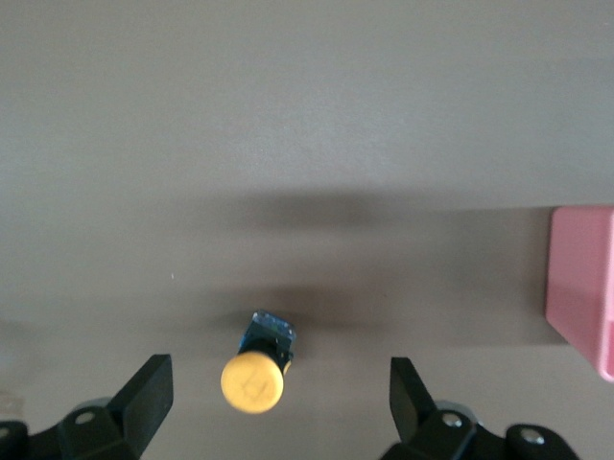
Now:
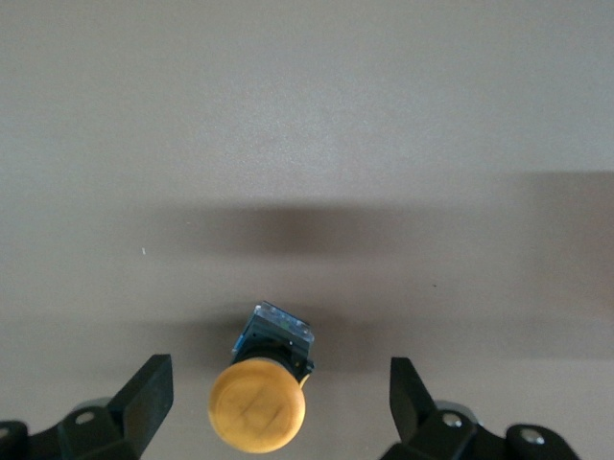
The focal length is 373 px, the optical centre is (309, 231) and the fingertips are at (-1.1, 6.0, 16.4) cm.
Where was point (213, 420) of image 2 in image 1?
[224, 391]
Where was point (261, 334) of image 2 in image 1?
[256, 335]
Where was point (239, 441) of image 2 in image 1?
[241, 405]
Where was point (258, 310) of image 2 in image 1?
[255, 318]
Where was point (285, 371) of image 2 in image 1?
[271, 360]
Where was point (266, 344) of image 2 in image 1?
[259, 342]
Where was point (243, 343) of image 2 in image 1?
[244, 341]
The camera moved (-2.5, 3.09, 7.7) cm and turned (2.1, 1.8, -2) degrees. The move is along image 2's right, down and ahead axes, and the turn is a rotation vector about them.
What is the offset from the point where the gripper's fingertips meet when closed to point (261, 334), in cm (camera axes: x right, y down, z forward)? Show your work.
Same point in image 1: (256, 335)
Lens distortion: small
Corrected for the turn = (256, 335) rotated by (-2.1, -1.8, 2) degrees = (239, 348)
Disparity in x = 239 - 261 = -22 px
Pixels from centre = 239 - 309 = -70 px
Depth = (focal length × move right - pixels from centre × move ahead) / disparity = (373 × (-2.5) - (-70) × 7.7) / (-22) = (-932.5 - (-539)) / (-22) = -393.5 / (-22) = 17.9 cm
Right of the camera = (x - centre x) × depth / focal length = (261 - 309) × 17.9 / 373 = -2.3 cm
Down from the camera = (y - centre y) × depth / focal length = (334 - 231) × 17.9 / 373 = 4.9 cm
Offset = (right, down, depth) - fingertips = (-2.3, 4.9, 17.9) - (-1.1, 6.0, 16.4) = (-1.2, -1.1, 1.5) cm
Between the fingers? no
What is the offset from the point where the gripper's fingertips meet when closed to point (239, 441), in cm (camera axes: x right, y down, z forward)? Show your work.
Same point in image 1: (241, 405)
Lens distortion: small
Corrected for the turn = (241, 405) rotated by (-2.1, -1.8, 2) degrees = (221, 420)
Disparity in y = 420 - 441 = -21 px
Pixels from centre = 420 - 231 = 189 px
Depth = (focal length × move down - pixels from centre × move ahead) / disparity = (373 × 3.09 - 189 × 7.7) / (-21) = (1152.57 - 1455.3) / (-21) = -302.73 / (-21) = 14.4 cm
Right of the camera = (x - centre x) × depth / focal length = (239 - 309) × 14.4 / 373 = -2.7 cm
Down from the camera = (y - centre y) × depth / focal length = (441 - 231) × 14.4 / 373 = 8.1 cm
Offset = (right, down, depth) - fingertips = (-2.7, 8.1, 14.4) - (-1.1, 6.0, 16.4) = (-1.6, 2.1, -2.0) cm
Between the fingers? no
